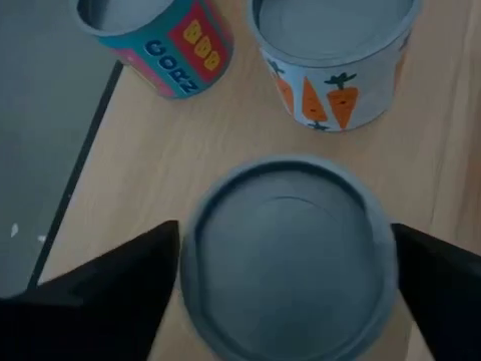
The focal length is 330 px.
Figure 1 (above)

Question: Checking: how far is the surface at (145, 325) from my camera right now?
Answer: 0.081 m.

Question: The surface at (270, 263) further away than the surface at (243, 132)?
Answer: Nope.

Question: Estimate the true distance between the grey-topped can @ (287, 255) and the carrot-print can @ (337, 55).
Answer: 0.072 m.

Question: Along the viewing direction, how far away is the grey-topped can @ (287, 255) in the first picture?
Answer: 0.096 m.

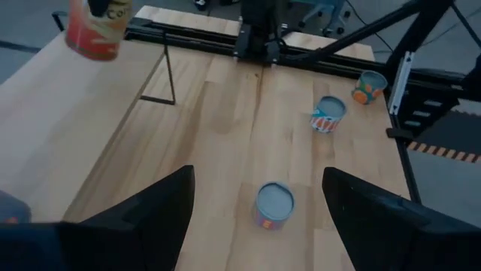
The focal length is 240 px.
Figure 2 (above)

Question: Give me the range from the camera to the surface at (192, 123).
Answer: 0.542 m.

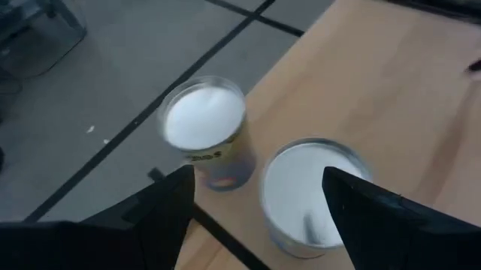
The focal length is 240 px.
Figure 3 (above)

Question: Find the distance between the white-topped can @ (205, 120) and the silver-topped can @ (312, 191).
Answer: 0.090 m.

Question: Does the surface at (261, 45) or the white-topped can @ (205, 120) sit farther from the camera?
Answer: The surface at (261, 45).

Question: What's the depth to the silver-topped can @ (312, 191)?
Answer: 0.143 m.

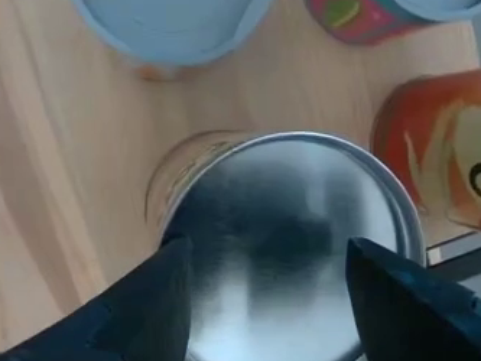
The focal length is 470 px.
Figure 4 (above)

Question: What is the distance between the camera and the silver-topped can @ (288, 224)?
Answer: 0.115 m.

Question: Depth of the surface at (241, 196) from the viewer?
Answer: 0.114 m.

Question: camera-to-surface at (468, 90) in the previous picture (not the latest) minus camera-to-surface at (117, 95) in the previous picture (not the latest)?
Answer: -1.470 m.

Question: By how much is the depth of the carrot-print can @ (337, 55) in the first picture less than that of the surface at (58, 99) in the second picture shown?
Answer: 0.242 m.

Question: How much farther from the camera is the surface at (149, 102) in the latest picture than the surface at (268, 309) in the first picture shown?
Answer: 0.100 m.

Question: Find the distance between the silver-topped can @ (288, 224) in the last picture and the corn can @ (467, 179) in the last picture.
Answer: 0.076 m.

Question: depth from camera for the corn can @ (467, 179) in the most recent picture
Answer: 0.155 m.

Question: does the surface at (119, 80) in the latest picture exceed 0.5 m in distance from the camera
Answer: Nope.

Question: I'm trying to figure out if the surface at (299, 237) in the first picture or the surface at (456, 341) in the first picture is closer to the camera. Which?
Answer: The surface at (456, 341) in the first picture.

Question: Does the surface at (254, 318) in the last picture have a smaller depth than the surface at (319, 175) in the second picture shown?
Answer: Yep.

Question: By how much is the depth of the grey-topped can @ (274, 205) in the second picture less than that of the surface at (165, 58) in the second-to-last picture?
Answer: 1.481 m.

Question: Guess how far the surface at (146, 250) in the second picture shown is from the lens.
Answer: 0.062 m.

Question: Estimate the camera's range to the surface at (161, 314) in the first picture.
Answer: 0.091 m.

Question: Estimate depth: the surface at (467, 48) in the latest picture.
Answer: 0.224 m.

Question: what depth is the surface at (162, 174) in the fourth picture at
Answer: 0.175 m.

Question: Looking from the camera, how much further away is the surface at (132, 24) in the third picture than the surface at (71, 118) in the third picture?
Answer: 0.478 m.

